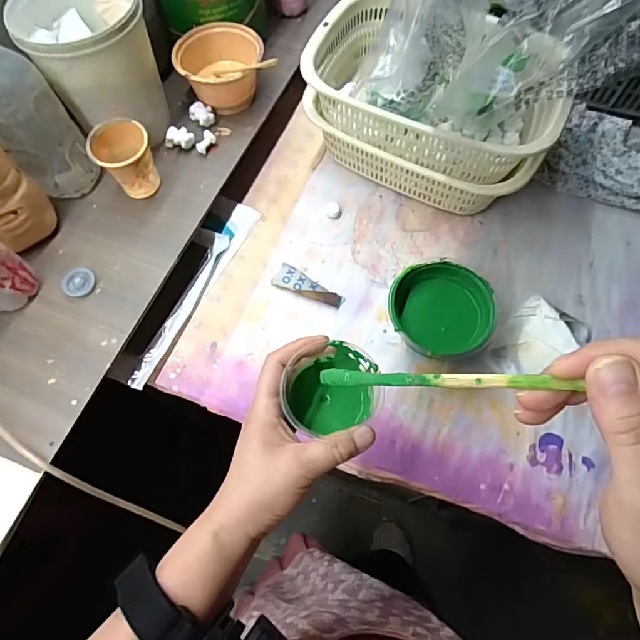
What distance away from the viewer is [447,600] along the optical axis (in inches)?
38.75

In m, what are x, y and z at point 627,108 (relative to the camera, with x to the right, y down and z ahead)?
(0.677, -0.466, 0.970)

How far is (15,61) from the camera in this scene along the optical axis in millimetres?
430

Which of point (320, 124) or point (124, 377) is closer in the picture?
point (124, 377)

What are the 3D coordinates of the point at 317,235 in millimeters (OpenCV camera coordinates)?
(-3, -113, 587)

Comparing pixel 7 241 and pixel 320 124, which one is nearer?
pixel 7 241

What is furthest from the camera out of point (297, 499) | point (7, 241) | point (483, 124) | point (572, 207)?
point (572, 207)

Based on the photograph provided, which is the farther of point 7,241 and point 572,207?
point 572,207

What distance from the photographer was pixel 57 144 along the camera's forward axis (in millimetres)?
493

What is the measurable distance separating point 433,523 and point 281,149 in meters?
0.877

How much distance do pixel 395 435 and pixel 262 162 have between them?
42.4cm

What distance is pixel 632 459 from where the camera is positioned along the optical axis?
15.5 centimetres

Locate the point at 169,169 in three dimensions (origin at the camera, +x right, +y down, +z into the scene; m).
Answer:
(-0.197, -0.197, 0.577)

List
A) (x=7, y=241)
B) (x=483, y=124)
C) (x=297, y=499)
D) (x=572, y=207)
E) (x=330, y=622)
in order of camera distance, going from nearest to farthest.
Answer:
(x=297, y=499)
(x=330, y=622)
(x=7, y=241)
(x=483, y=124)
(x=572, y=207)

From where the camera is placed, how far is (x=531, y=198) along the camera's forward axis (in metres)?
0.608

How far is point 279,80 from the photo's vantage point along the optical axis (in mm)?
632

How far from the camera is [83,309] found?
19.25 inches

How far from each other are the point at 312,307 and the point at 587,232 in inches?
15.00

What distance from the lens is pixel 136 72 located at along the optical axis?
0.517m

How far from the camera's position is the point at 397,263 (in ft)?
1.869

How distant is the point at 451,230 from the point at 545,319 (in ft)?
0.546

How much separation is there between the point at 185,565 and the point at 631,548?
220mm

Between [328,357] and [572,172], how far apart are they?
0.492 meters
